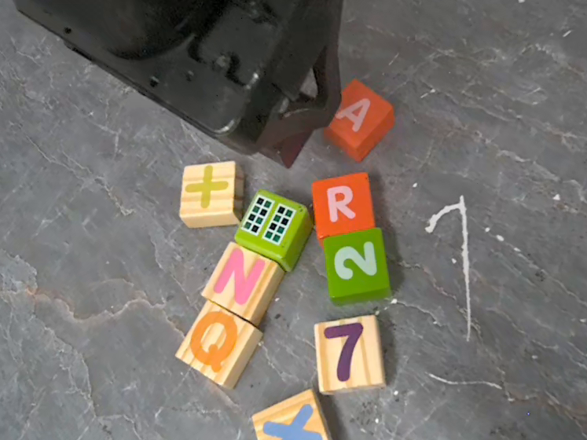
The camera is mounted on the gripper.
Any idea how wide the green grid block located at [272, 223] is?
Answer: 3.3 centimeters
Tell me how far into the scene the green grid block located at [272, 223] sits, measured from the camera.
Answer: 26.2 centimeters
